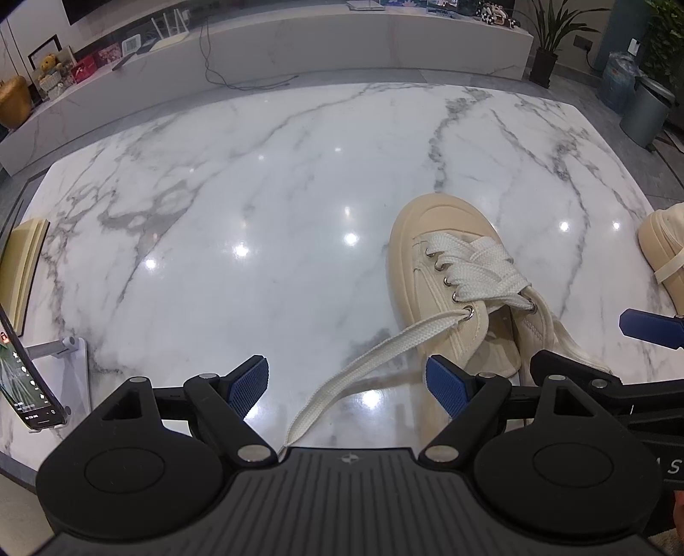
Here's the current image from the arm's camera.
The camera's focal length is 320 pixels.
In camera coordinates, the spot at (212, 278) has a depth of 29.3 centimeters.
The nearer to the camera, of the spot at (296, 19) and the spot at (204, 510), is the spot at (204, 510).
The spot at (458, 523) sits 3.8 centimeters from the camera.
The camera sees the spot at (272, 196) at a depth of 34.1 centimeters.
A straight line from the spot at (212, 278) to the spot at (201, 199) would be 11.6 centimeters long.
